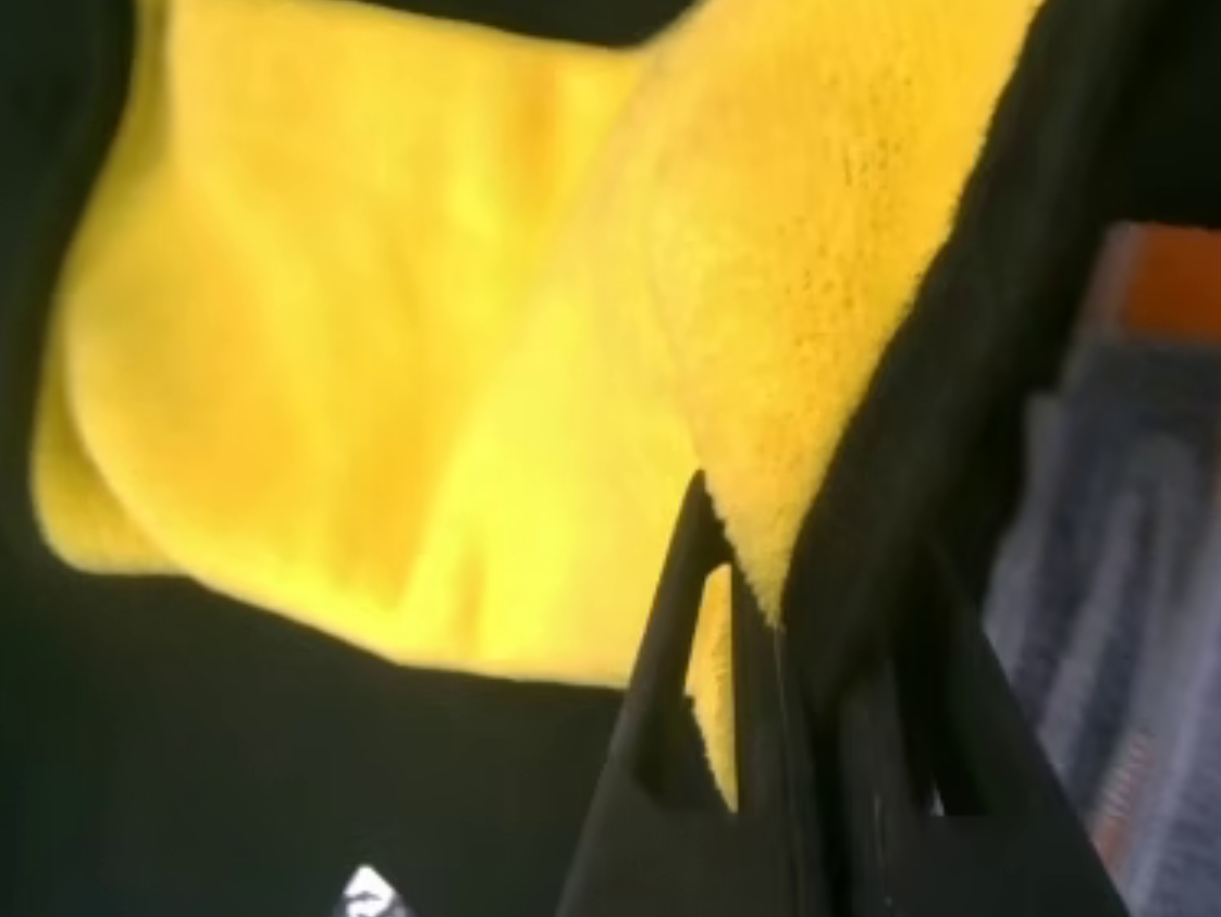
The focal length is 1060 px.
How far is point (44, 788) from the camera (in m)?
0.290
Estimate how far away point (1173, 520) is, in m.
0.191
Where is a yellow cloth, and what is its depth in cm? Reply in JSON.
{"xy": [491, 275], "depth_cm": 24.2}
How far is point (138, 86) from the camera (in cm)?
27.6
